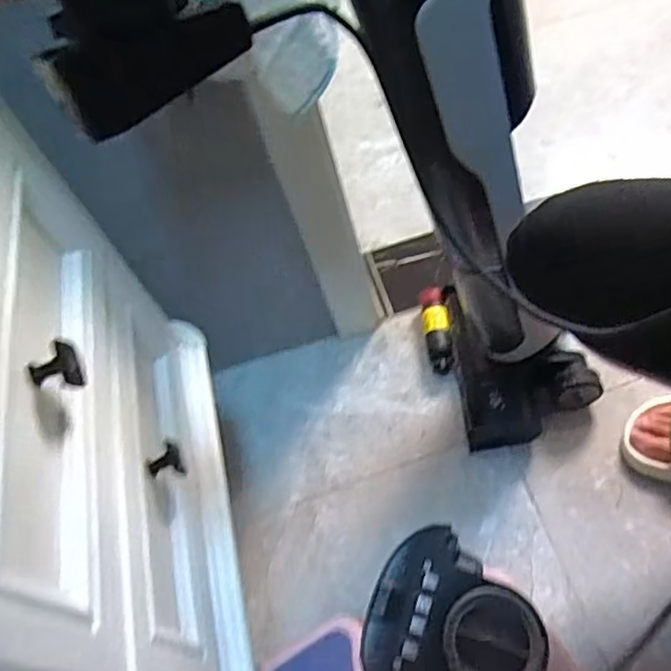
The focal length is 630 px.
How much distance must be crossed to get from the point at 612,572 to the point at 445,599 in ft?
1.537

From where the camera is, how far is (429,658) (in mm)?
369

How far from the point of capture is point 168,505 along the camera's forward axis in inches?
20.62

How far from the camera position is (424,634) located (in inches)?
14.70

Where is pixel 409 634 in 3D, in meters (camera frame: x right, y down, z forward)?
(0.045, 0.178, 0.373)

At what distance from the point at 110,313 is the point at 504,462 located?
54.8 cm

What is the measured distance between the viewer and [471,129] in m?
0.522

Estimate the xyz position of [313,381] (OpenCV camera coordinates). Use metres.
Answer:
(-0.029, 0.071, 0.988)

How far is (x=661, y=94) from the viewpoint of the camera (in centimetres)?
119.4

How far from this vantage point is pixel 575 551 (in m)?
0.762

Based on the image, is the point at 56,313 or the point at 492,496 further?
the point at 492,496

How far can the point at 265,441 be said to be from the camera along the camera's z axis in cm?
93.3

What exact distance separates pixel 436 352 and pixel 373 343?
112mm

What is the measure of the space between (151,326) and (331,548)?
1.308 ft

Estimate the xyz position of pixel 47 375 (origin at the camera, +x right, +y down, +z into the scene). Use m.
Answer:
(-0.166, 0.023, 0.404)

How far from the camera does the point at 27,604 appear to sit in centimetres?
31.2

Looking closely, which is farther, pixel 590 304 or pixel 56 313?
pixel 590 304

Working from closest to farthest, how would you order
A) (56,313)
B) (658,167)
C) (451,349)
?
(56,313) → (451,349) → (658,167)

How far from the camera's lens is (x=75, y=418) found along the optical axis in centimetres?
41.3

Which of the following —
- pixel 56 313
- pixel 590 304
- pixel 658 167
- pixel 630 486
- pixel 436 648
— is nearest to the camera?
pixel 436 648

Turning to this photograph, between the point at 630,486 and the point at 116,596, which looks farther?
the point at 630,486

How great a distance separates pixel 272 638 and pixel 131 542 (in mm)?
421

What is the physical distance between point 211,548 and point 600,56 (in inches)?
47.00
